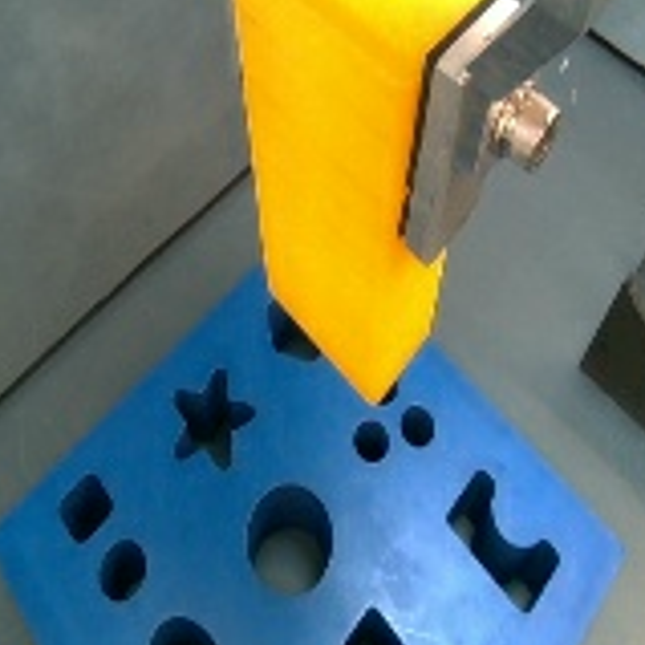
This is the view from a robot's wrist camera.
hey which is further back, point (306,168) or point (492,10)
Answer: point (306,168)
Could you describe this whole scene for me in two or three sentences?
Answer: A bright yellow piece with a pointed lower end reaches down from the top of the view, with a grey metal bracket and a bolt beside it. Below it is a blue board with cutouts of various shapes, including a star and several round holes. The board rests on a grey surface, and part of a dark object shows at the right edge.
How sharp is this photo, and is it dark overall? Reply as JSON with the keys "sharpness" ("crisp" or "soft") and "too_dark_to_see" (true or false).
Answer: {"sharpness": "soft", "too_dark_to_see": false}
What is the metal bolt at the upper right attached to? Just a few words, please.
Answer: A grey metal bracket
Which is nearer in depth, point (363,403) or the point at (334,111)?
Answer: point at (334,111)
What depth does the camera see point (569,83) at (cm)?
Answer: 54.9
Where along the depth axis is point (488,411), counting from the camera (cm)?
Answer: 36.0
